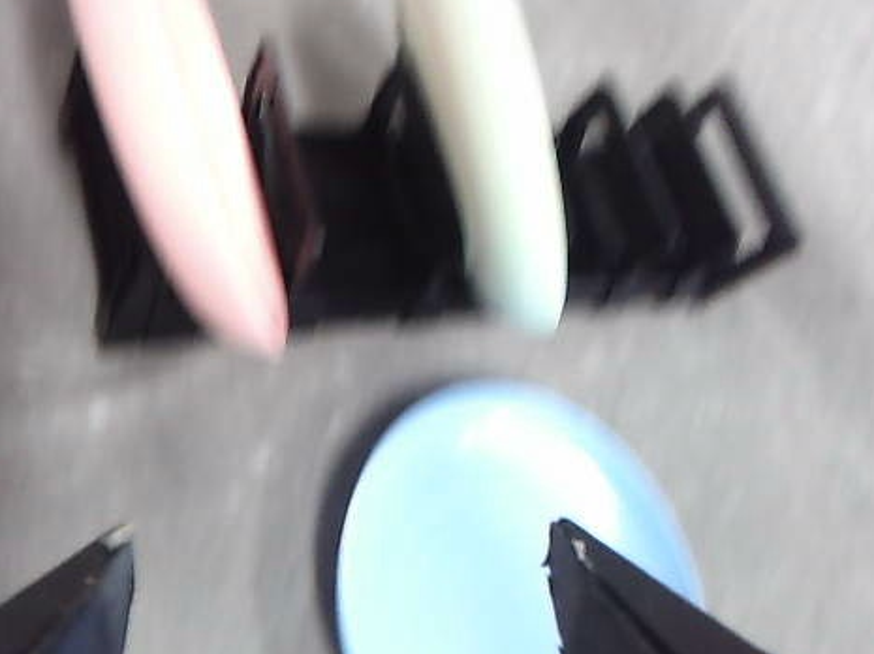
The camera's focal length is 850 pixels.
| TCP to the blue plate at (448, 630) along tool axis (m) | 0.219 |
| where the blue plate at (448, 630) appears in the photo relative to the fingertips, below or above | below |
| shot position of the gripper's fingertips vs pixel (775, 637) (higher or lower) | higher |
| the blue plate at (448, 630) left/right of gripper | right |
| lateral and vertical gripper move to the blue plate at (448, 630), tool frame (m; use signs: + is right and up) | 0.047, -0.191 |
